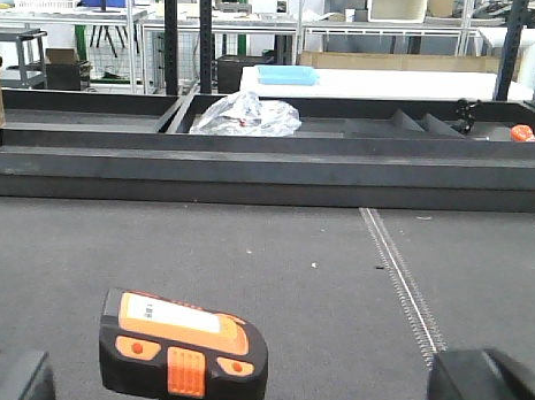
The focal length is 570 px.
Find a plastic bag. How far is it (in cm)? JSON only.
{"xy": [238, 114], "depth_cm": 164.3}
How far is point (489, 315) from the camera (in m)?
0.662
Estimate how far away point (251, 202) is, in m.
0.954
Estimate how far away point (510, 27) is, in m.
1.951
